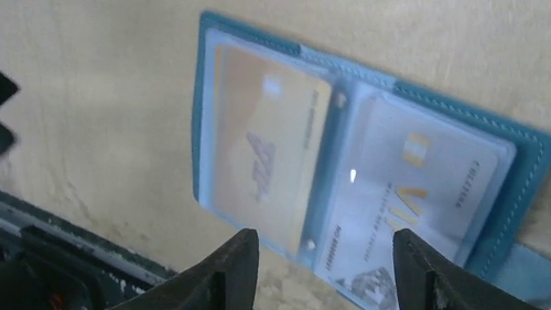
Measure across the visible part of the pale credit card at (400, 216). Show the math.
Actual span ≈ 5.5 cm
Endpoints: (337, 193), (466, 240)
Apparent span = √((466 - 337)² + (240 - 193)²) = 137 px
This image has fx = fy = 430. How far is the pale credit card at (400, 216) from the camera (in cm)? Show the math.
Depth = focal length · actual span / apparent span = 430 · 5.5 / 137 = 17.3 cm
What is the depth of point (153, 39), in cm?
22.2
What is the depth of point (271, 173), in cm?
19.7
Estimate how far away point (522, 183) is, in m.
0.143
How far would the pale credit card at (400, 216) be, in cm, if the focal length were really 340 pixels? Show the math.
Depth = focal length · actual span / apparent span = 340 · 5.5 / 137 = 13.6 cm
